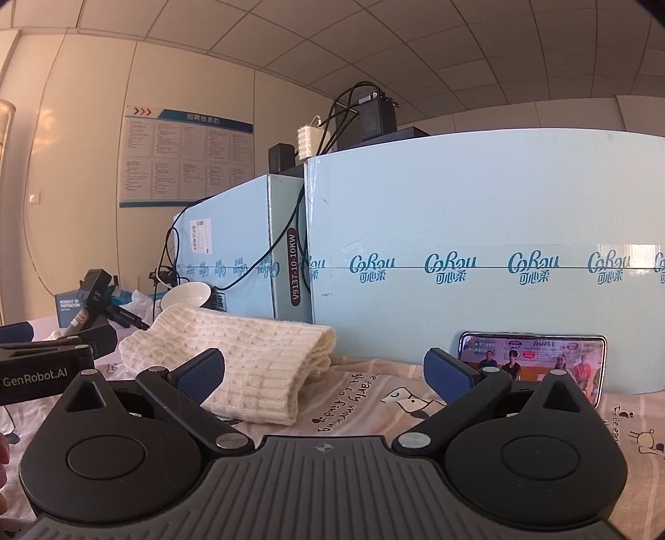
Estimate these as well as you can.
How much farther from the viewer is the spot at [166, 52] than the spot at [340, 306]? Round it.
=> My estimate is 139 centimeters.
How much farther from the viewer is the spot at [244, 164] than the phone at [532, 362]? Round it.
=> My estimate is 219 centimeters.
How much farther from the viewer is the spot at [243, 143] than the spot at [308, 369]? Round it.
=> My estimate is 211 centimeters.
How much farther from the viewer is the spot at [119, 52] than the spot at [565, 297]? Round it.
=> My estimate is 124 centimeters.
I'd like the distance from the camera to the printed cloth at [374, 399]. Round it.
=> Roughly 27 centimeters.
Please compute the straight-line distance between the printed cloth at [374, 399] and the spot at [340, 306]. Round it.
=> Close to 12 centimeters.
